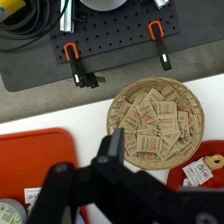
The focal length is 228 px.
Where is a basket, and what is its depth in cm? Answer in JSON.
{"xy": [199, 115], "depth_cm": 51.0}
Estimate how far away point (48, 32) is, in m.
0.568
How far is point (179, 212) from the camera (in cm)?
7.5
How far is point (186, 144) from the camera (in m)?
0.545
